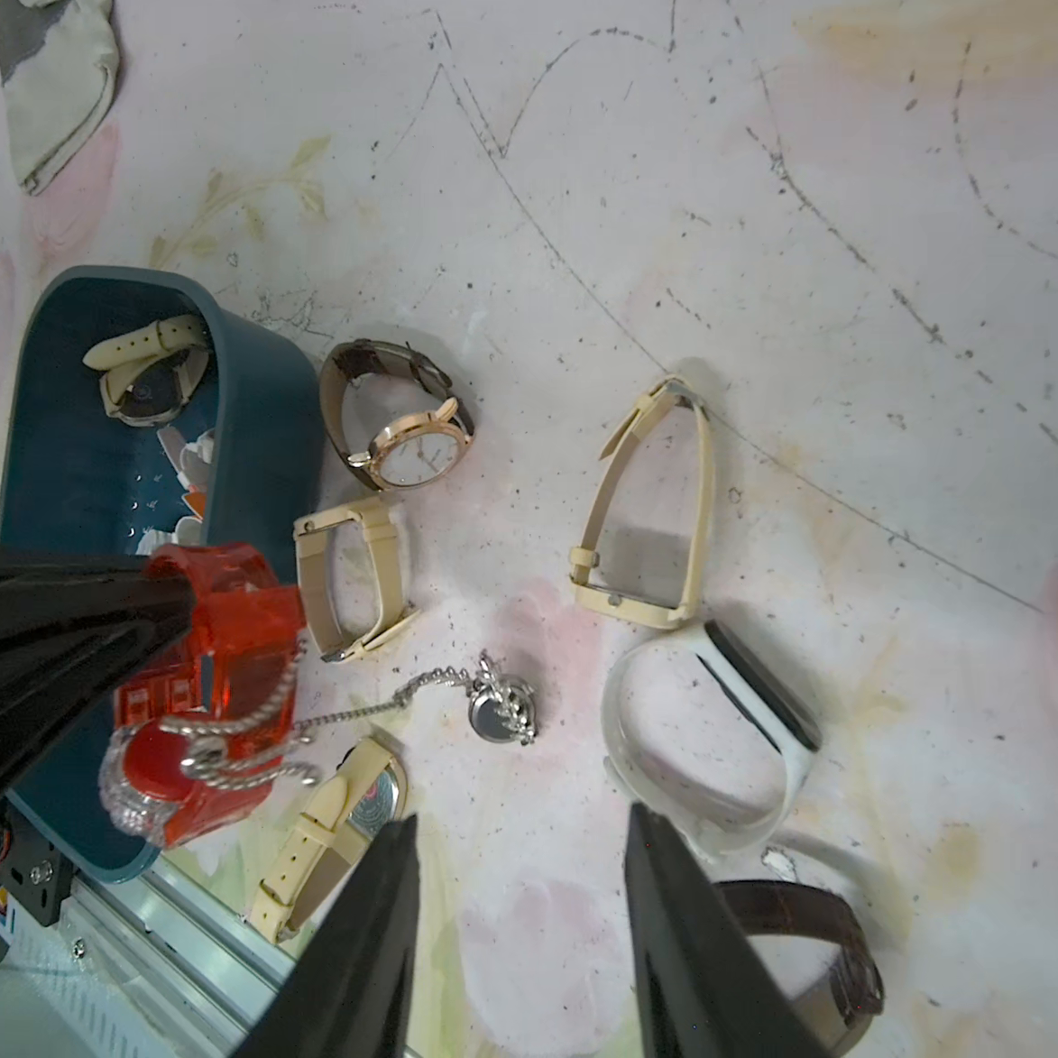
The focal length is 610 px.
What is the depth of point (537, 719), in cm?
23.9
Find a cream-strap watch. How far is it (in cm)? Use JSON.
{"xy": [671, 391], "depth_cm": 20.1}
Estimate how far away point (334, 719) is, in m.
0.288
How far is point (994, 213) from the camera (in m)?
0.174
